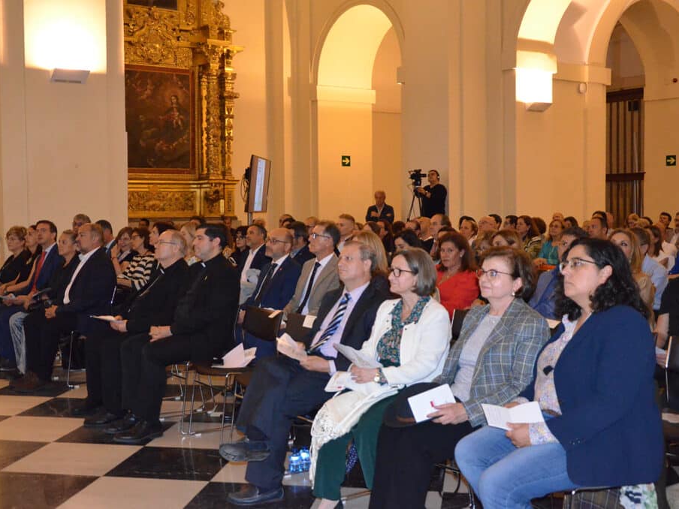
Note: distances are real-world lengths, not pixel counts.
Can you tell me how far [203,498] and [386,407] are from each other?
1.14m

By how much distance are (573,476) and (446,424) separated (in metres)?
0.72

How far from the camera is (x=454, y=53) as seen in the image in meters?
12.5

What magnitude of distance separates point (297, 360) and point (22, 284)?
4.41 metres

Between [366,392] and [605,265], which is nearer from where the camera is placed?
[605,265]

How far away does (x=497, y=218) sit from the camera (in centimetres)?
1092

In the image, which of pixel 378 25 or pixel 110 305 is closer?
pixel 110 305

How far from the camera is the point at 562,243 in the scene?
256 inches

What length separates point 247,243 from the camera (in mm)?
9013

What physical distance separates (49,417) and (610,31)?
1147 cm

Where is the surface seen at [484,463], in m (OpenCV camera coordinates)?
(0.59, 0.85, 3.49)

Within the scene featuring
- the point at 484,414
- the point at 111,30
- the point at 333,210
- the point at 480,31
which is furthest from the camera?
the point at 333,210

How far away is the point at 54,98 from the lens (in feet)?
34.2

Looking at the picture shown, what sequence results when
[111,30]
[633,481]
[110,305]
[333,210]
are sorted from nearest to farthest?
[633,481] → [110,305] → [111,30] → [333,210]

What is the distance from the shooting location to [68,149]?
1053 centimetres

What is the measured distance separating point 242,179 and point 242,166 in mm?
1179

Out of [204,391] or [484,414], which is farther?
[204,391]

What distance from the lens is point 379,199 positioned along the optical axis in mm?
13391

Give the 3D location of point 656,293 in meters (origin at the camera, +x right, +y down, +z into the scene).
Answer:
(2.32, 0.28, 6.34)

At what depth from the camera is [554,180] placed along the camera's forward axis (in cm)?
1356

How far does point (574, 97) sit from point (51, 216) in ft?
27.6

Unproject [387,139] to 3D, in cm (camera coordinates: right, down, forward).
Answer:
(116, -276, 2051)

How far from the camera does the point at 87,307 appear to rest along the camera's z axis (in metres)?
6.76
